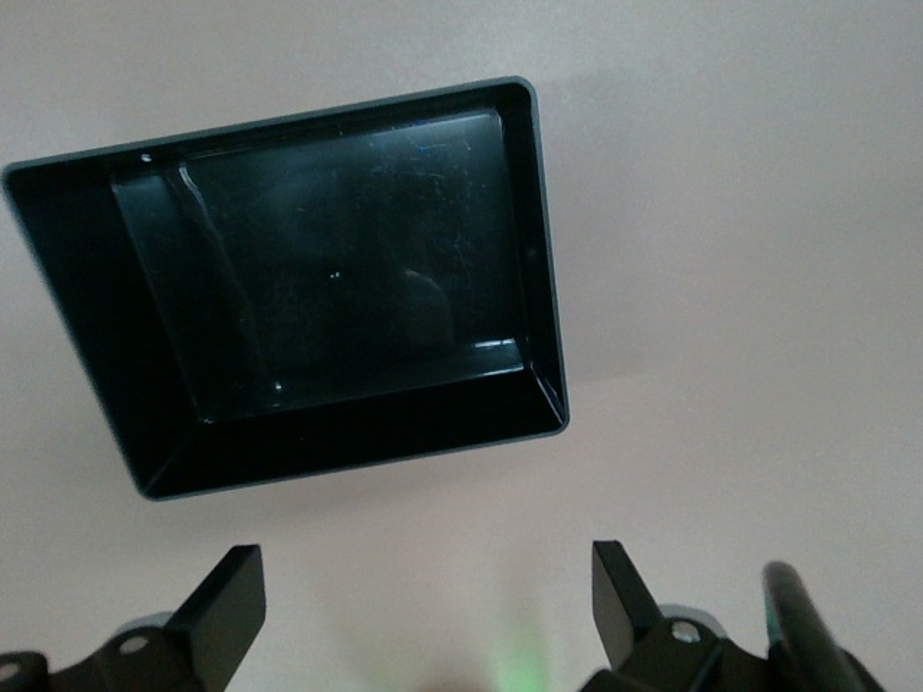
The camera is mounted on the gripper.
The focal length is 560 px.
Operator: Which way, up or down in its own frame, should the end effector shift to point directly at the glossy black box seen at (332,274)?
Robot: Up.
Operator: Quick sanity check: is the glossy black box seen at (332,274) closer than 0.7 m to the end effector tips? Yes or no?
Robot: Yes.
